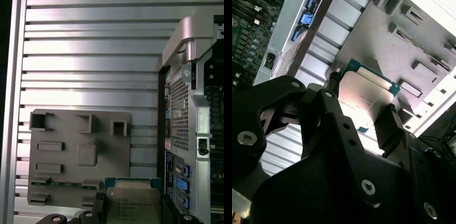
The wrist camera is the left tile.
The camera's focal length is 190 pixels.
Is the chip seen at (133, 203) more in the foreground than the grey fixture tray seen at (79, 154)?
yes
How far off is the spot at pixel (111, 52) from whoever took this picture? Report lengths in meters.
Its depth is about 0.415 m.
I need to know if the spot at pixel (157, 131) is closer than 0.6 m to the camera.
yes
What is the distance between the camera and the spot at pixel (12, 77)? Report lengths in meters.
Approximately 0.420 m.
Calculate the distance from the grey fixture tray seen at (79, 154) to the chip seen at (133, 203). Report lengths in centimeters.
Estimated: 14.6 cm.
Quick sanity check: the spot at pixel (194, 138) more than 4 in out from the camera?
yes
